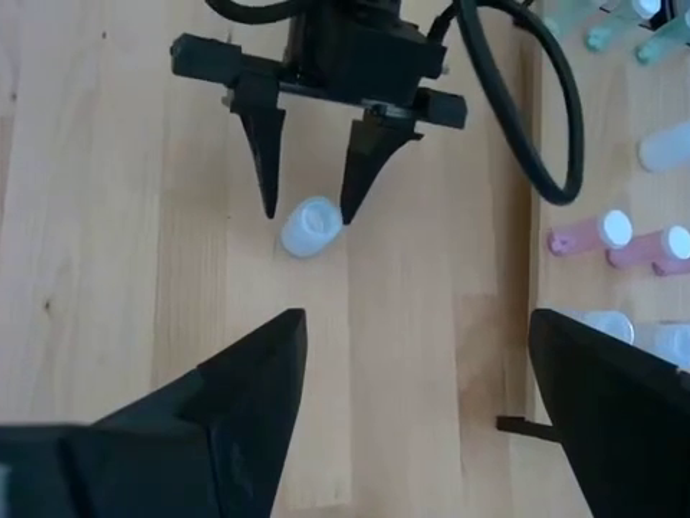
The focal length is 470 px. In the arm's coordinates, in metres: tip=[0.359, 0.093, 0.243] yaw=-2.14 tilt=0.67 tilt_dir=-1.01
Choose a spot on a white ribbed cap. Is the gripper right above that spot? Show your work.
White ribbed cap: pixel (676, 236)
Where the gripper would land: (272, 357)
Offset right in the image ≈ 0.287 m
Offset up in the image ≈ 0.090 m
Image right, in the arm's axes = (cos(yaw), sin(yaw)) = (cos(-2.14), sin(-2.14)) = (-0.539, -0.842)
Image up, in the arm's axes = (-sin(yaw), cos(yaw)) = (0.842, -0.539)
Move = offset right × image right + offset up × image up = 0.287 × (-0.539, -0.842) + 0.090 × (0.842, -0.539) = (-0.079, -0.290) m
New position = tip + move = (0.359, 0.093) + (-0.079, -0.290) = (0.280, -0.197) m
Distance to move = √((-0.079)² + (-0.290)²) = 0.301 m
Lined up (within 0.02 m)? 0.301 ≥ 0.02, so no
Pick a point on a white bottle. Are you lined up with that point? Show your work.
White bottle: pixel (686, 141)
Where the gripper would land: (272, 357)
Offset right in the image ≈ 0.336 m
Offset up in the image ≈ 0.184 m
Image right, in the arm's axes = (cos(yaw), sin(yaw)) = (cos(-2.14), sin(-2.14)) = (-0.539, -0.842)
Image up, in the arm's axes = (-sin(yaw), cos(yaw)) = (0.842, -0.539)
Move = offset right × image right + offset up × image up = 0.336 × (-0.539, -0.842) + 0.184 × (0.842, -0.539) = (-0.026, -0.382) m
New position = tip + move = (0.359, 0.093) + (-0.026, -0.382) = (0.333, -0.289) m
Distance to move = √((-0.026)² + (-0.382)²) = 0.383 m
Lined up (within 0.02 m)? 0.383 ≥ 0.02, so no
